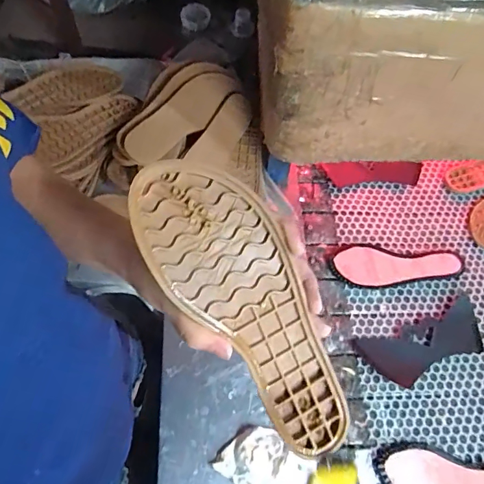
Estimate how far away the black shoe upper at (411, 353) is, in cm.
67.0
